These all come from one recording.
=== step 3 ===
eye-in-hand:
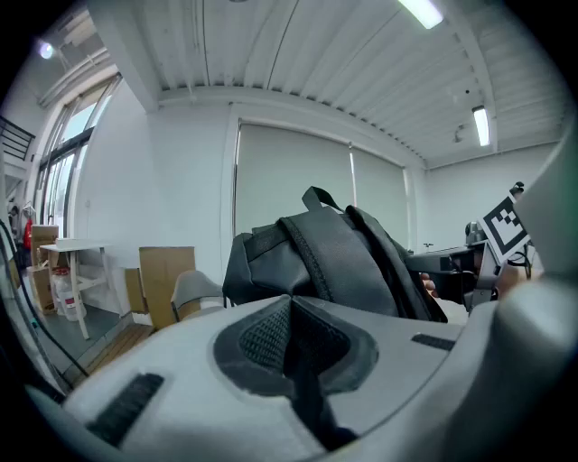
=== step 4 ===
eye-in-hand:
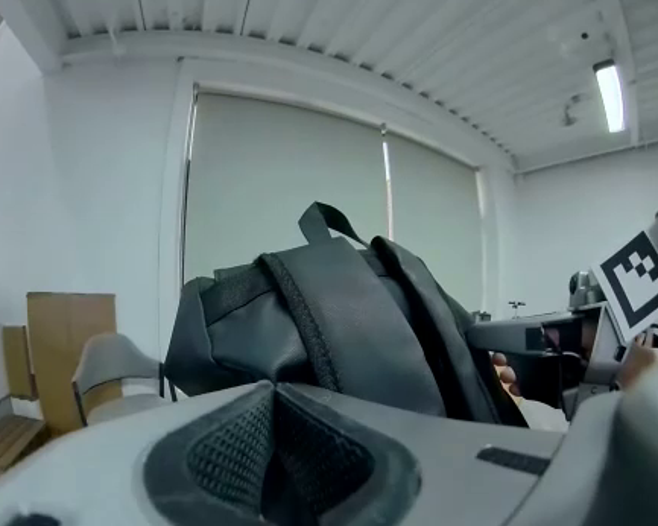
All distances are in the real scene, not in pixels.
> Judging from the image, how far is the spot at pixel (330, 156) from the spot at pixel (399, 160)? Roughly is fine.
About 0.8 m apart.
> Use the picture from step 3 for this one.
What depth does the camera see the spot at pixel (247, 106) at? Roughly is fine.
Roughly 1.3 m from the viewpoint.
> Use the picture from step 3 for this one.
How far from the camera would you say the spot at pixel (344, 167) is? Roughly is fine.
It's 1.8 m away.
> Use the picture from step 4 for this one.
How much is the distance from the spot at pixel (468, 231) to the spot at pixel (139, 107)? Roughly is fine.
Straight line: 3.3 m.
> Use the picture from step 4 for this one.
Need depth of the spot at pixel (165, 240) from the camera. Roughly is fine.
1.1 m from the camera.
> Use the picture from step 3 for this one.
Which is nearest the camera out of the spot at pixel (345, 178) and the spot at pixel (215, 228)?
It looks like the spot at pixel (215, 228) is nearer.
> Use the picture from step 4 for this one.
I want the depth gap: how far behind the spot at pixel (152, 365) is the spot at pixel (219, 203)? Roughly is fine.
0.5 m farther.
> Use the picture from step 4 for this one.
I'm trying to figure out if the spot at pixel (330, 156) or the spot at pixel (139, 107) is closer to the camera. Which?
The spot at pixel (139, 107), it seems.
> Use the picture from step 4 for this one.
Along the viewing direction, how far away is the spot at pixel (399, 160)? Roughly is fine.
2.2 m from the camera.
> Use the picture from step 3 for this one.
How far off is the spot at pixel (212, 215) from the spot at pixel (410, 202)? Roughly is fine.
I get 3.4 m.
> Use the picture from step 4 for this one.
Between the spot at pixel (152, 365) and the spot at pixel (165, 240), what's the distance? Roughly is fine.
The distance is about 0.7 m.
